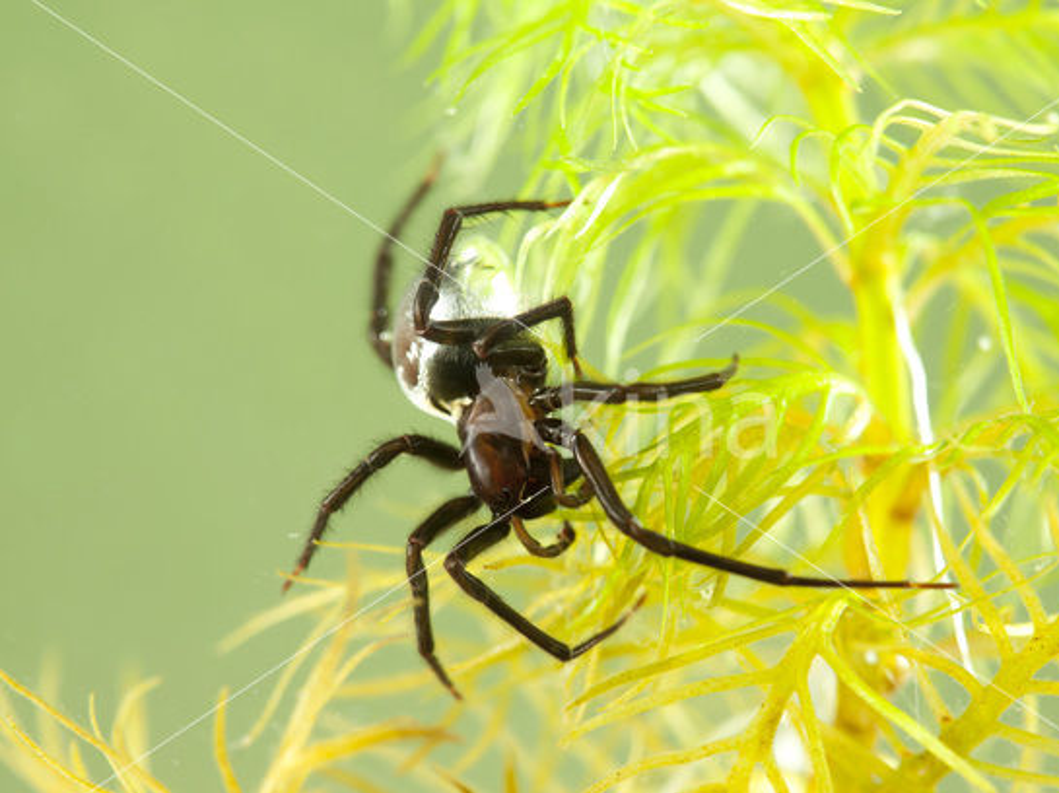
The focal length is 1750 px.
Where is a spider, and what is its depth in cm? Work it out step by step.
Position in the image: (506, 426)
Endpoints: (383, 240), (628, 613)
Size in pixels = √((628 − 383)² + (613 − 240)²) = 446 px
Actual size ≈ 1.8 cm
Depth = focal length × actual size ÷ size in pixels = 1750 × 1.8 ÷ 446 = 7.1 cm
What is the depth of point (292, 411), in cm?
9.1
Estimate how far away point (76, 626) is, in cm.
8.2
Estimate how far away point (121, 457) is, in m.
0.08
